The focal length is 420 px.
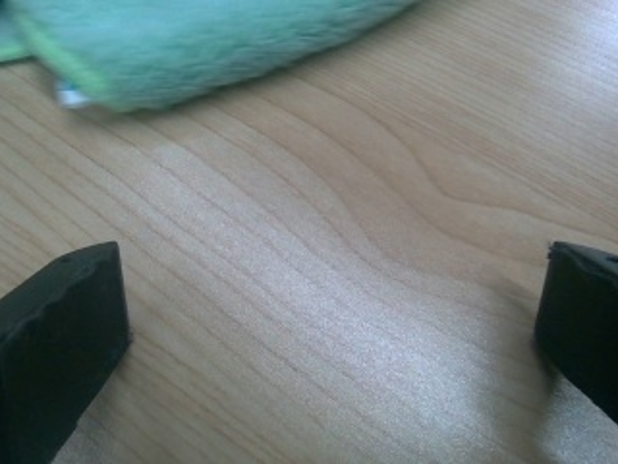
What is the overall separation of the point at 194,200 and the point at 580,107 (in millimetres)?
118

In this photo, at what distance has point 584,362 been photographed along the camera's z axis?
0.245 feet

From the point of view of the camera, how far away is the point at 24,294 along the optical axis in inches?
2.44

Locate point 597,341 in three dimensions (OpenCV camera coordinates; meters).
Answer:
(0.048, 0.018, 0.072)

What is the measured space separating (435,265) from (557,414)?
40 millimetres

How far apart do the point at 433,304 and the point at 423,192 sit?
0.102ft

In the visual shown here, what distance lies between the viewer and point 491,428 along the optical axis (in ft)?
0.292

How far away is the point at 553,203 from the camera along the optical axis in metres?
0.114

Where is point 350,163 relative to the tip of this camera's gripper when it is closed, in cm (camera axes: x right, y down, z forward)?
(0.7, -2.6, 0.5)

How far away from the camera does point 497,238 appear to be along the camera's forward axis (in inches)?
4.29

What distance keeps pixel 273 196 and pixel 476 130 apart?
0.206ft

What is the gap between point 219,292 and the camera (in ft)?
0.328

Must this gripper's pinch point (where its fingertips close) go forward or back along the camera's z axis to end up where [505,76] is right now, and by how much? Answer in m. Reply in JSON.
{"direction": "forward", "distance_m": 0.022}

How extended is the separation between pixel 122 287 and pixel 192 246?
0.091 ft

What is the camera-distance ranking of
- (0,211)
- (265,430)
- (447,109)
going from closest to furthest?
(265,430), (0,211), (447,109)

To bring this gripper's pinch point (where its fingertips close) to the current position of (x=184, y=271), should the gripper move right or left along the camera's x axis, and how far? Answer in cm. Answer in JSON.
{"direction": "left", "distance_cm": 3.5}

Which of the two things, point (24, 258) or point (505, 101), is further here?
point (505, 101)

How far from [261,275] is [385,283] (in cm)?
3.0

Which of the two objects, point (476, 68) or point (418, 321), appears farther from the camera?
point (476, 68)

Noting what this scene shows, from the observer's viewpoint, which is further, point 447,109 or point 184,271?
point 447,109

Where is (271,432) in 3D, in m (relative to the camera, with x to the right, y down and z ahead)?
(-0.008, 0.042, 0.087)

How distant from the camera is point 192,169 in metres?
0.115

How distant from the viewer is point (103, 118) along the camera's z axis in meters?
0.122

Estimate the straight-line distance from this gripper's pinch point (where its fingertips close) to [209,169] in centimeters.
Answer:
4.0

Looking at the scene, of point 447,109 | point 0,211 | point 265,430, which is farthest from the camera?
point 447,109

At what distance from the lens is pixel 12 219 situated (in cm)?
10.7

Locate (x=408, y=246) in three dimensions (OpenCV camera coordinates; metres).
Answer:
(0.025, 0.004, 0.107)
